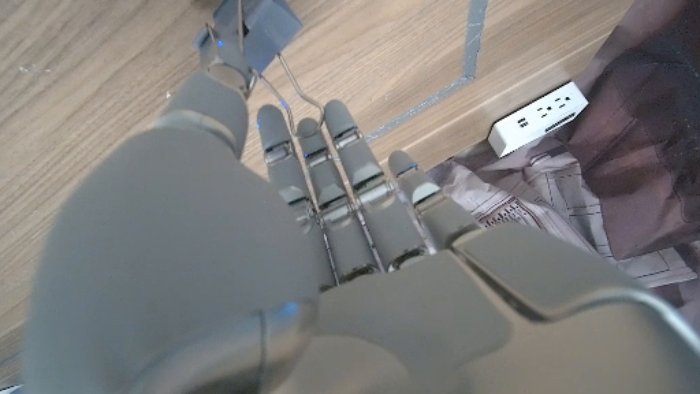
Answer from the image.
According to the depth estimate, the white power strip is 51.9 cm from the camera.
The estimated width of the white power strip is 6.0 cm.
